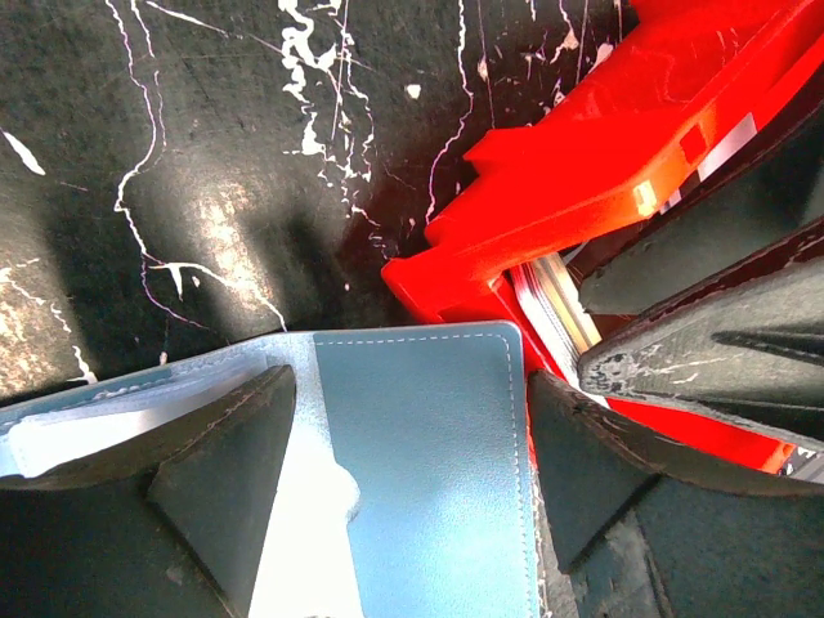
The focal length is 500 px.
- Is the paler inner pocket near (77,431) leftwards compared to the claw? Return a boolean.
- True
